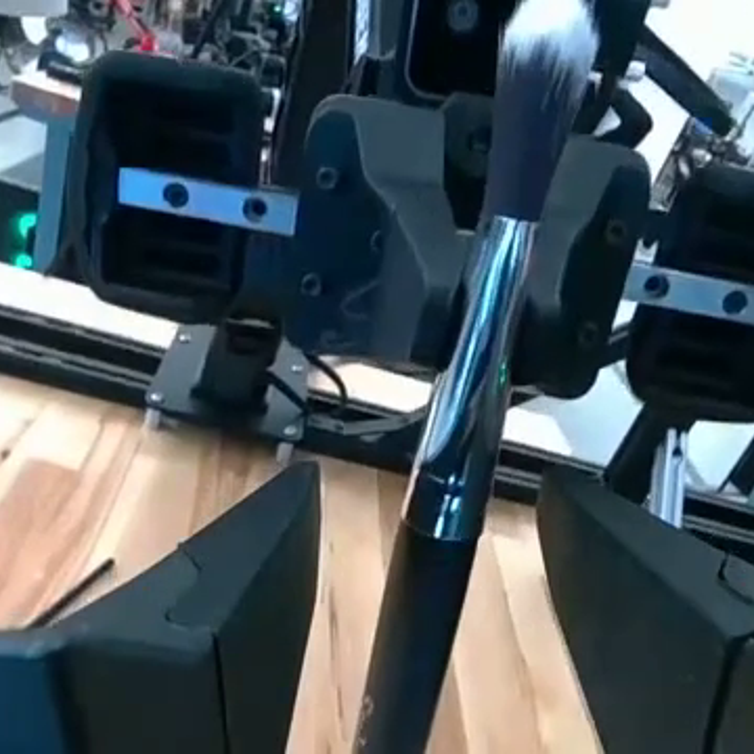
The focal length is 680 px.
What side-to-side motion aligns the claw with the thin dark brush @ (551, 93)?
Right by 0.011 m.

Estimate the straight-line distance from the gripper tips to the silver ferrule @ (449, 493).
~0.011 m.

